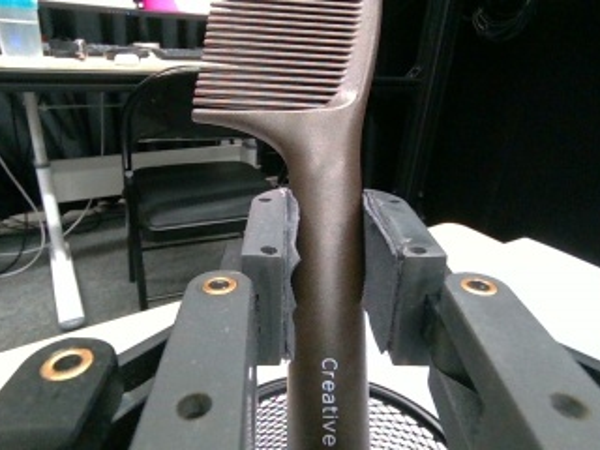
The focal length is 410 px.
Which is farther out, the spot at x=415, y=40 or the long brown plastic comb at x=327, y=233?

The spot at x=415, y=40, it's more distant.

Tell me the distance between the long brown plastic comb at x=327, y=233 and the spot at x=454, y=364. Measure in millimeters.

Just about 43 mm.

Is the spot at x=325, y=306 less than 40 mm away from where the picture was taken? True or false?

False

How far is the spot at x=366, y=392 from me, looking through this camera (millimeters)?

Around 101 mm.

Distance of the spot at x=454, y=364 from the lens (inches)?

The camera is 3 in from the spot at x=454, y=364.

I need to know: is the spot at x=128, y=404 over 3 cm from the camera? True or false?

True

